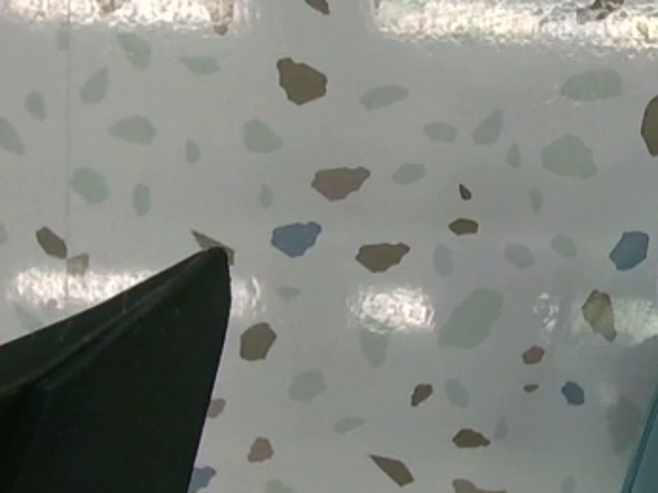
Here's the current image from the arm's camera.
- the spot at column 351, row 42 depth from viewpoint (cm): 26
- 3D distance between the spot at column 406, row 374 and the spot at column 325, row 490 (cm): 6
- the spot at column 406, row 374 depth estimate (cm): 28
